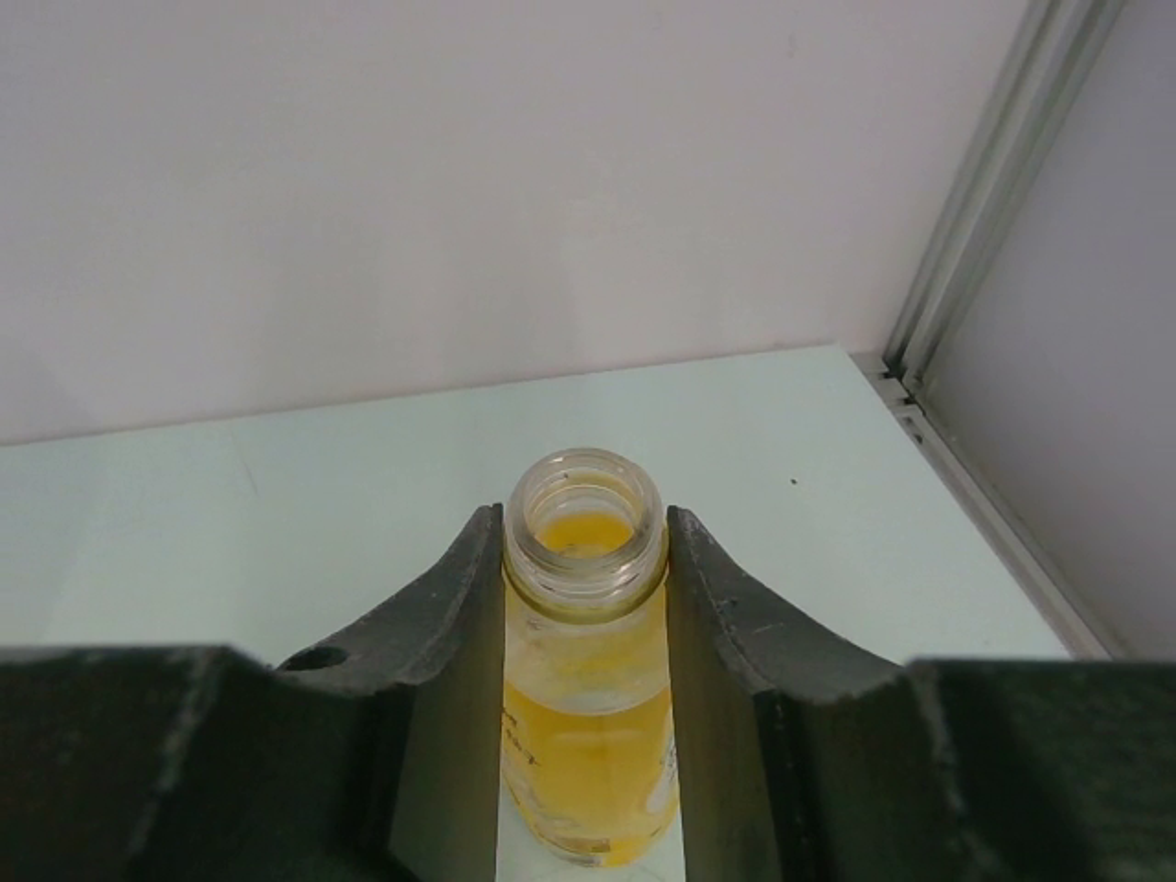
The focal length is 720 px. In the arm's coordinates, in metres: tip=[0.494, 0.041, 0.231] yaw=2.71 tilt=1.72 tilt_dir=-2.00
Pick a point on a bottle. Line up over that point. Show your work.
Bottle: at (590, 763)
Going straight down, the gripper lands at: (590, 526)
Gap right in the image ≈ 0.000 m
Gap up in the image ≈ -0.025 m
Image right, in the arm's axes = (cos(yaw), sin(yaw)) = (cos(2.71), sin(2.71)) = (-0.908, 0.418)
Image up, in the arm's axes = (-sin(yaw), cos(yaw)) = (-0.418, -0.908)
Move = gap right × image right + gap up × image up = 0.000 × (-0.908, 0.418) + (-0.025) × (-0.418, -0.908) = (0.010, 0.023) m
Goal = tip + move = (0.494, 0.041) + (0.010, 0.023) = (0.504, 0.064) m
Distance to move = √(0.010² + 0.023²) = 0.025 m
Already lined up (within 0.02 m)? 0.025 ≥ 0.02, so no
